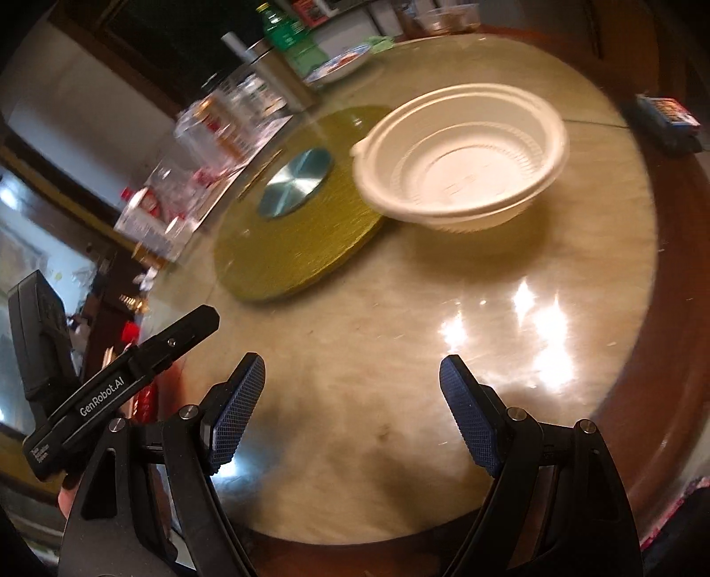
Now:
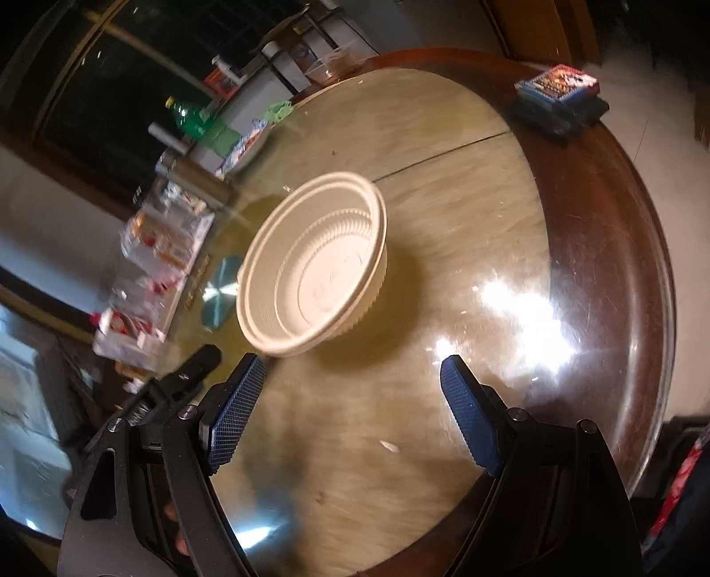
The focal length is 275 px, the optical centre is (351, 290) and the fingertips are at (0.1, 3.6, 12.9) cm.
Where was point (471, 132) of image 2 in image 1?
[594, 113]
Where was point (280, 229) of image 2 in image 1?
[422, 114]
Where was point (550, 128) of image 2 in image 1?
[662, 139]
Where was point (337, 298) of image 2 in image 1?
[466, 199]
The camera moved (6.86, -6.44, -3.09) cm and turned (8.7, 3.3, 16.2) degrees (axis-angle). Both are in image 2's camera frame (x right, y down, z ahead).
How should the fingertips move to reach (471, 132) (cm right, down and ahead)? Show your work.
In image 1: (594, 113)
Lens distortion: too large to triangulate
Depth by eye ~ 23.8 cm
Right of the camera ~ 12.9 cm
Down from the camera ~ -17.0 cm
Offset = (right, down, depth) - fingertips = (12.9, -17.0, 23.8) - (0.1, 3.6, 12.9) = (12.8, -20.6, 10.9) cm
Between the fingers? no
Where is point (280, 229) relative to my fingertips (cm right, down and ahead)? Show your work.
In image 1: (422, 114)
Lens distortion: noticeable, but triangulation still works here
With the camera's turn undone = (422, 114) rotated by (-8.7, -3.3, -16.2) degrees = (359, 160)
Parallax in x = 359 - 280 = 79 px
Pixels from centre = 359 - 351 = 8 px
Depth = (focal length * move right - pixels from centre * move ahead) / parallax = (275 * 6.86 - 8 * (-3.09)) / 79 = (1886.5 - (-24.72)) / 79 = 1911.22 / 79 = 24.2 cm
Right of the camera ~ -6.6 cm
Down from the camera ~ -5.6 cm
Offset = (right, down, depth) - fingertips = (-6.6, -5.6, 24.2) - (0.1, 3.6, 12.9) = (-6.7, -9.2, 11.3) cm
Between the fingers? no
